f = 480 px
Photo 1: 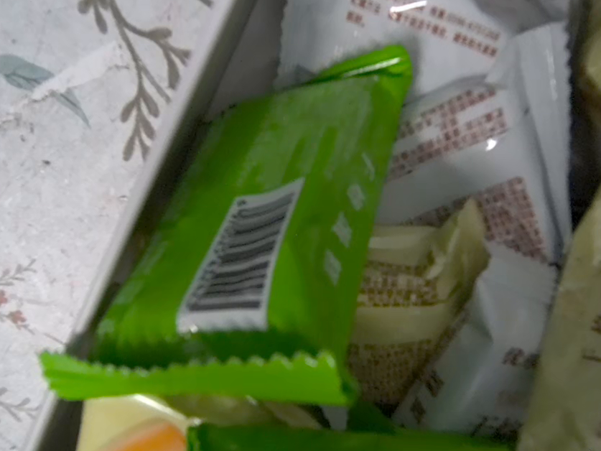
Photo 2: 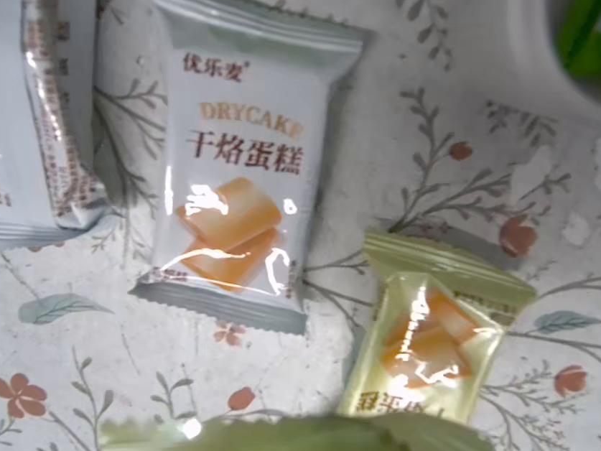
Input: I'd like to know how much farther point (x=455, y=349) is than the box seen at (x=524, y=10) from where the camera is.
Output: 6.4 cm
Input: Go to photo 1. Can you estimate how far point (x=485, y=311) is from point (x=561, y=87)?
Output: 4.5 cm
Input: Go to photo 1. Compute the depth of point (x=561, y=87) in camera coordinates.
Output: 9.6 cm
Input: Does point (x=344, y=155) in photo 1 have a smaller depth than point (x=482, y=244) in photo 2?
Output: yes
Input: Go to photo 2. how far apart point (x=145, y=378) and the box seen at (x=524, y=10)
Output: 15.6 cm
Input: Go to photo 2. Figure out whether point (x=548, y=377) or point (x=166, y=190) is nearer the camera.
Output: point (x=166, y=190)
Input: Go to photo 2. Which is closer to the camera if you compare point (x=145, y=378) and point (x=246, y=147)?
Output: point (x=246, y=147)
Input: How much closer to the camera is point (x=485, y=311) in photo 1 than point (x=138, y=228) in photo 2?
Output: 6.4 cm
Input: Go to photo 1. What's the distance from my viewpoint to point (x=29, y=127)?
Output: 13.3 cm
